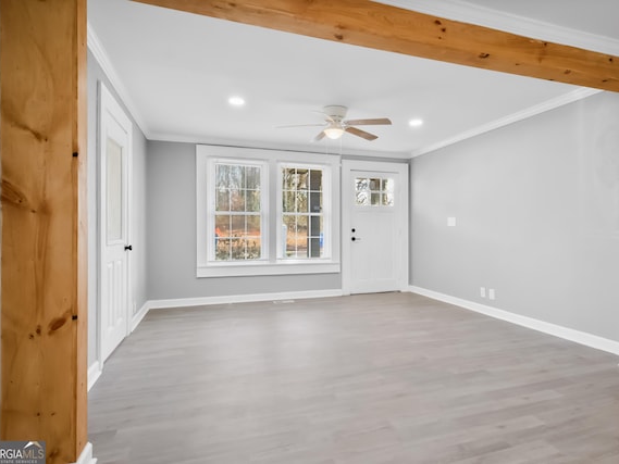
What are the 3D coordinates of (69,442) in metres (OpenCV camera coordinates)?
(-1.05, 0.92, 1.59)

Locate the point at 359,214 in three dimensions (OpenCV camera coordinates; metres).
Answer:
(0.89, -0.31, 6.15)

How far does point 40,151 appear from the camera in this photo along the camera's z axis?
1.61m

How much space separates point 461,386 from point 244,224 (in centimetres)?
396

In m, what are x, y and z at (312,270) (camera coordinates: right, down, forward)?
(0.06, 0.63, 5.85)

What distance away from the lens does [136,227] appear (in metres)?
4.37

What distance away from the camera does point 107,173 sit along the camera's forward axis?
3189mm

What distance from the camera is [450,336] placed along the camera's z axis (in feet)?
12.1

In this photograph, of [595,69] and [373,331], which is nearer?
[595,69]

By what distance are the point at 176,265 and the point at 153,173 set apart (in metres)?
1.39

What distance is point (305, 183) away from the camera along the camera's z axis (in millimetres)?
5915

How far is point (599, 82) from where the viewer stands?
2.62m

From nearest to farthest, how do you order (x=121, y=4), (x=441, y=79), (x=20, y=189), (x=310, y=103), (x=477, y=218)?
(x=20, y=189) → (x=121, y=4) → (x=441, y=79) → (x=310, y=103) → (x=477, y=218)

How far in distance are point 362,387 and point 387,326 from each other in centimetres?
166

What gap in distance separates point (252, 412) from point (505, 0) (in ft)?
9.82

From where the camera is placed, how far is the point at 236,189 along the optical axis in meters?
5.59

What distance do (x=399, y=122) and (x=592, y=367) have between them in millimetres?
3250

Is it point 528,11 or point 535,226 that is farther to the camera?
point 535,226

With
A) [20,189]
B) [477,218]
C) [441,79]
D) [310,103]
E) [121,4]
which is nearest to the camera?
[20,189]

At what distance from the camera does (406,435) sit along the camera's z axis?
6.30 feet

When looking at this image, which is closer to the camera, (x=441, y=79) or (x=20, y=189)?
(x=20, y=189)

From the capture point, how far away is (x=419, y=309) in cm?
493

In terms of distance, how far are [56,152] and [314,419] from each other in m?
1.94
